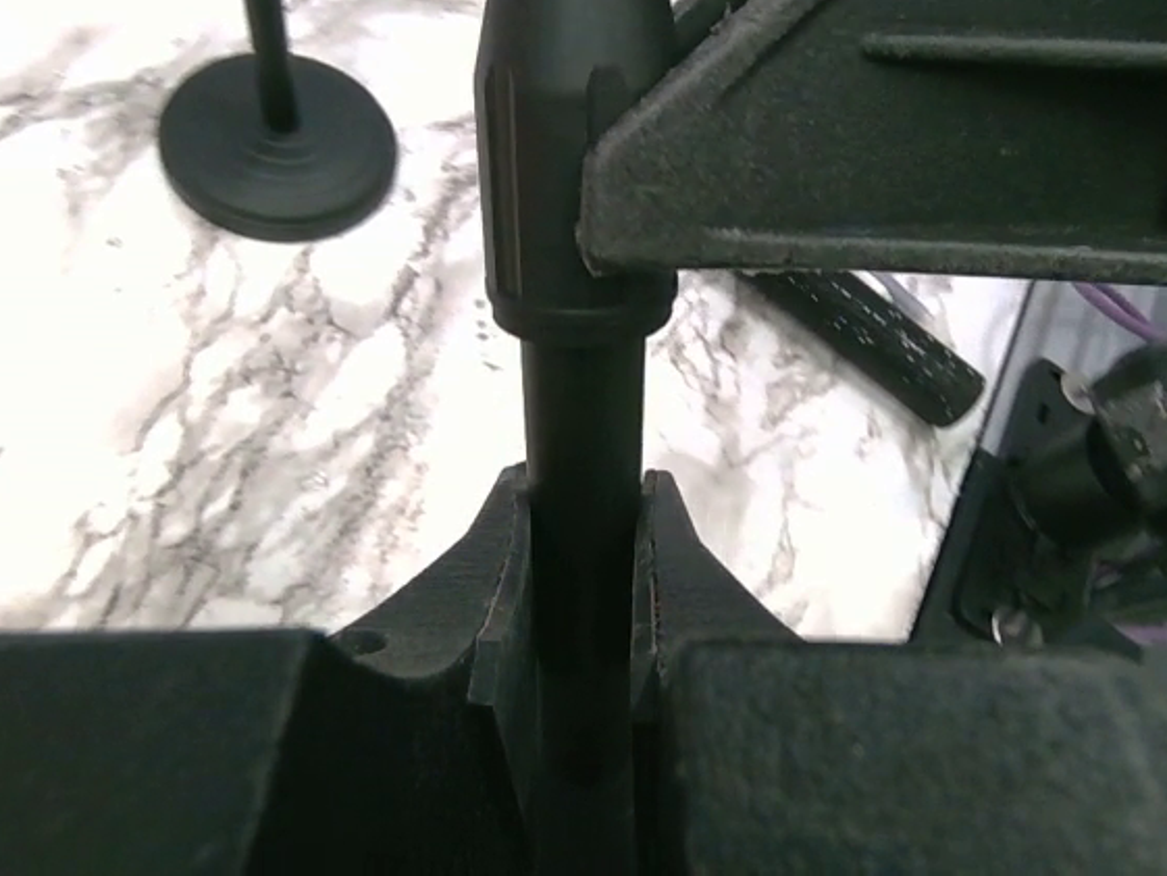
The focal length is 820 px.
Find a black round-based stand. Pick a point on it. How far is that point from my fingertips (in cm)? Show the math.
Where the fingertips would meet: pixel (596, 490), depth ≈ 14.9 cm
Black round-based stand: pixel (263, 184), depth ≈ 38.7 cm
Forward = object depth - fingertip depth = 38.7 - 14.9 = 23.8 cm
Right of the fingertips ≈ -17.0 cm
Down from the fingertips ≈ -11.6 cm
Total distance = √(forward² + right² + down²) = √(23.8² + (-17.0)² + (-11.6)²) = 31.5 cm
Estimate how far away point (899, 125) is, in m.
0.088
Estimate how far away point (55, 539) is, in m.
0.308
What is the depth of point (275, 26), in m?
0.343
